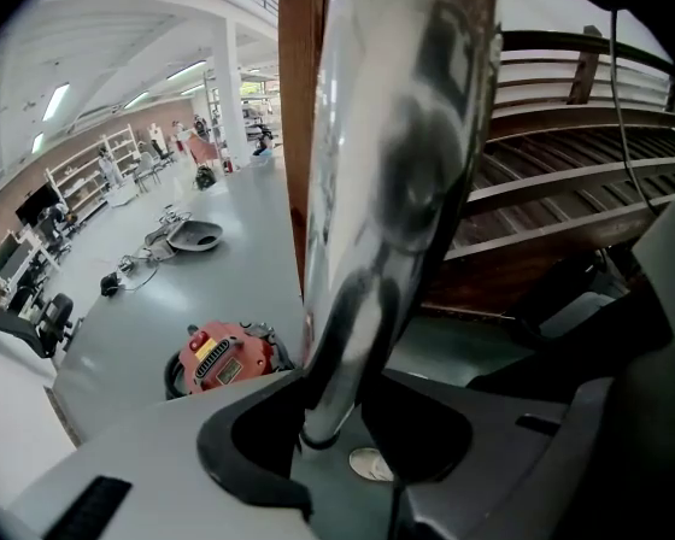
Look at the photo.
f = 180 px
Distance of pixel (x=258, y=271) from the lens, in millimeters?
Somewhere near 1115 mm.
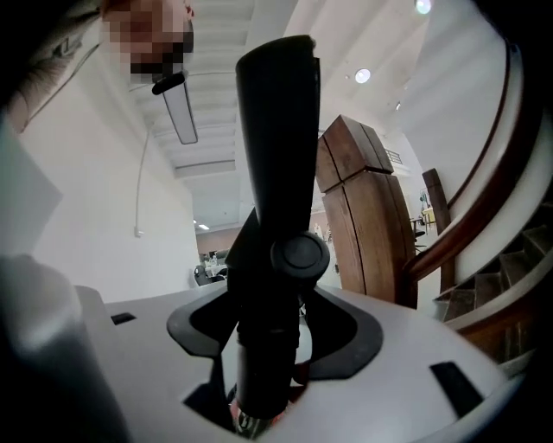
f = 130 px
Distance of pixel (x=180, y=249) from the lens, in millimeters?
Somewhere near 1822 mm.
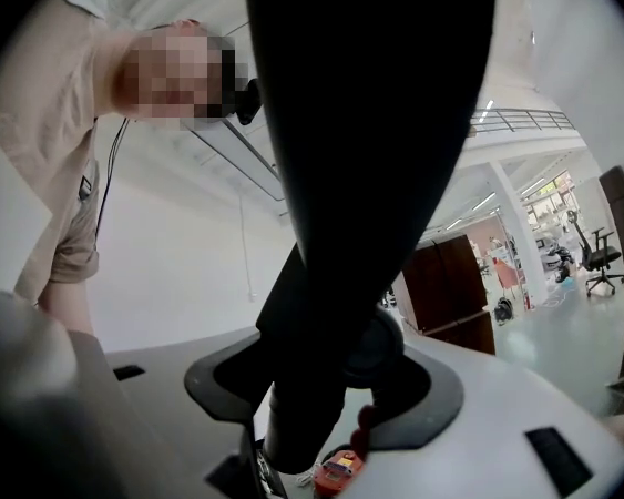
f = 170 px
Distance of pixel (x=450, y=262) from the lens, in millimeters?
Somewhere near 242 mm.
